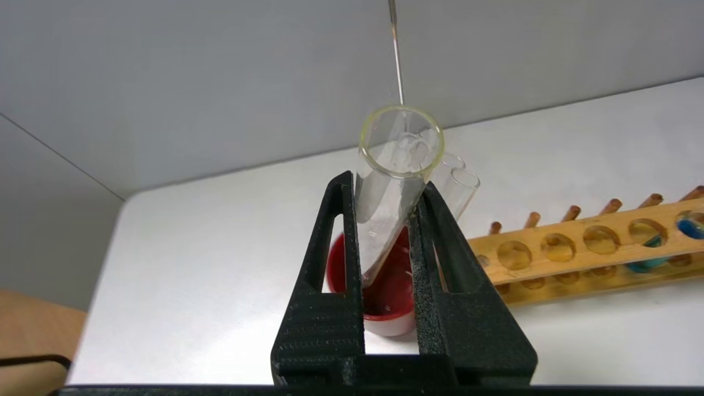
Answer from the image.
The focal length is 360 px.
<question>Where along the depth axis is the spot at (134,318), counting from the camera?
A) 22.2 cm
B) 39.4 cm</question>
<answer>B)</answer>
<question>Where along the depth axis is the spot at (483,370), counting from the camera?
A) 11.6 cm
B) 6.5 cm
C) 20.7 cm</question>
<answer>B)</answer>
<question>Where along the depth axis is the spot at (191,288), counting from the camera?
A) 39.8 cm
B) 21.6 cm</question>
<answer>A)</answer>
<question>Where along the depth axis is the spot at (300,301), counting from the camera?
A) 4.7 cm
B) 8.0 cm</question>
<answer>B)</answer>
